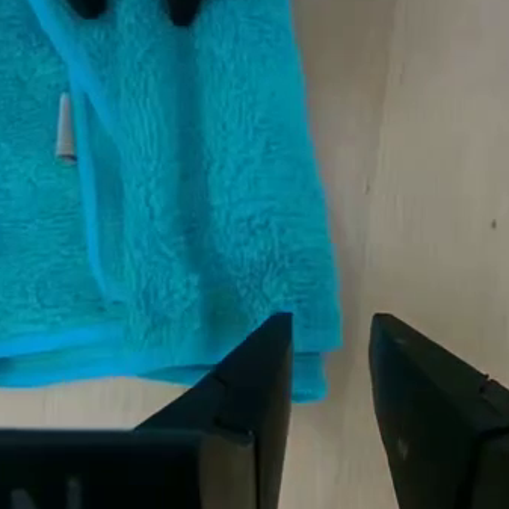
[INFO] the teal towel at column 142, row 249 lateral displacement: 5.0 cm to the left
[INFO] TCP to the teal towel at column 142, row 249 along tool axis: 3.1 cm
